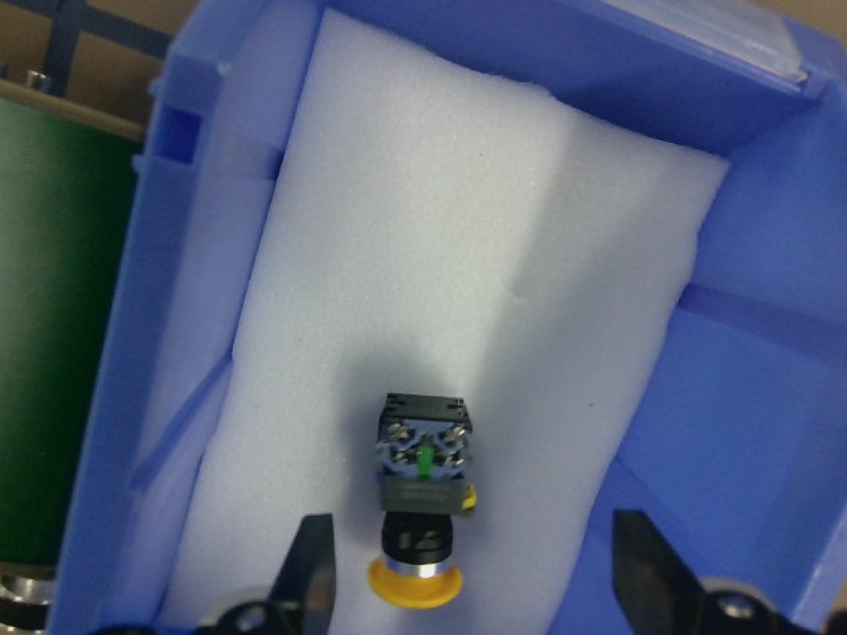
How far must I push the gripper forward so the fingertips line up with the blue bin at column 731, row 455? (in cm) 5.3
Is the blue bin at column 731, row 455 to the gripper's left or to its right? right
